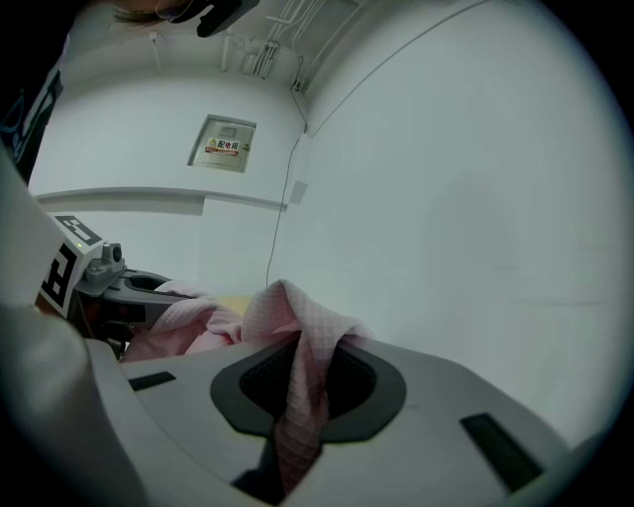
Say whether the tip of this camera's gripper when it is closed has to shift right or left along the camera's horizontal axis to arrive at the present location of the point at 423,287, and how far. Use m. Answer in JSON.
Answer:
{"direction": "right", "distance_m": 0.325}

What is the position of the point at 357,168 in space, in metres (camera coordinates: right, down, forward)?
(0.200, -0.419, 0.655)

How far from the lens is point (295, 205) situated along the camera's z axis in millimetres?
1212

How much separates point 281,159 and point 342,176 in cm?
72.2

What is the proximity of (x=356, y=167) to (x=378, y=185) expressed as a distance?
0.195m

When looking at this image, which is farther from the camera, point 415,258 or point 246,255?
point 246,255

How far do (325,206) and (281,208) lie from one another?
503 millimetres

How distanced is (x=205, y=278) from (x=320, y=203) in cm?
101.8

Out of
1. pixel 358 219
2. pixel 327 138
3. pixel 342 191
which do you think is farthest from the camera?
pixel 327 138

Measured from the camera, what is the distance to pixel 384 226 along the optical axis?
20.51 inches

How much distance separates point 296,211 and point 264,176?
1.305 ft

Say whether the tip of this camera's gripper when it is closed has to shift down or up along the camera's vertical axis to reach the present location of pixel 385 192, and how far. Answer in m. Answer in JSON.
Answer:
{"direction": "up", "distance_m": 0.291}

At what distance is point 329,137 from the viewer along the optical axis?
88.3 cm

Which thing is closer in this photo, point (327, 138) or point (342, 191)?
point (342, 191)

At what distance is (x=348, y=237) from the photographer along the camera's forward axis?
0.699m

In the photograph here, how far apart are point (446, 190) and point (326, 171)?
0.739 meters

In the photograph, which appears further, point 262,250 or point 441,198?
point 262,250

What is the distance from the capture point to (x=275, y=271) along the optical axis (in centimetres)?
124.5

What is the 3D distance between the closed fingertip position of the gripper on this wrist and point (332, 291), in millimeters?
688

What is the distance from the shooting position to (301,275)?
106.5 centimetres

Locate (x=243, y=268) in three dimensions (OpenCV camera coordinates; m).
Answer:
(-0.579, 0.113, 1.119)

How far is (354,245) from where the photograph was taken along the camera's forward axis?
66.0 centimetres

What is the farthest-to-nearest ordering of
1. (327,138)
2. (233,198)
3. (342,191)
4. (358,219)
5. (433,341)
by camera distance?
(233,198)
(327,138)
(342,191)
(358,219)
(433,341)

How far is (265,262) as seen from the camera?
119.8cm

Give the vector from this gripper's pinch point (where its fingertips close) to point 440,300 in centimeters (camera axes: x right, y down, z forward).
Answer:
(34.9, 7.3, 22.5)

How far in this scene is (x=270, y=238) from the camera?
1.208 metres

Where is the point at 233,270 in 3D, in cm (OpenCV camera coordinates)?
(-65.0, 12.7, 108.4)
